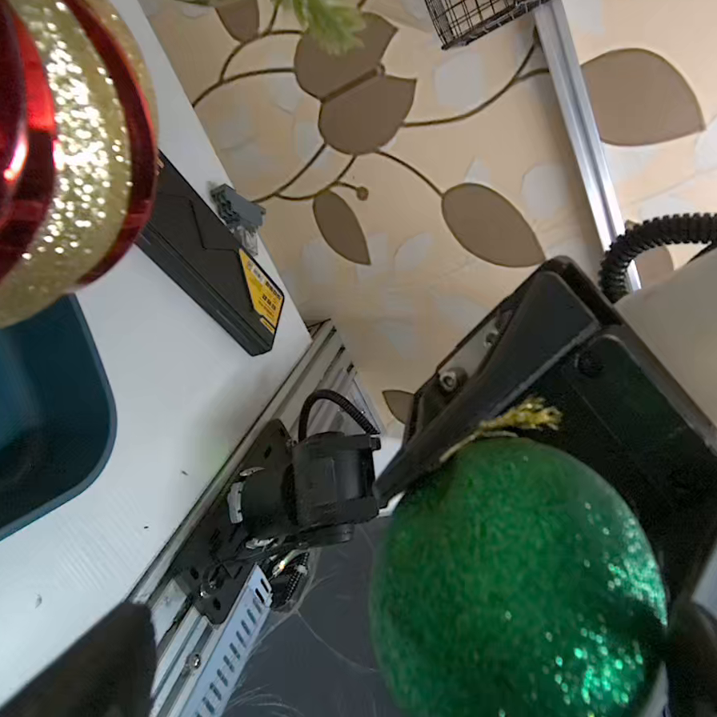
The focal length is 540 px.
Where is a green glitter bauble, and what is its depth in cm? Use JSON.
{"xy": [517, 593], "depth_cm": 8.7}
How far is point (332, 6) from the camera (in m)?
0.11
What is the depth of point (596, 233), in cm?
66.6
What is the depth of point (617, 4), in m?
0.56
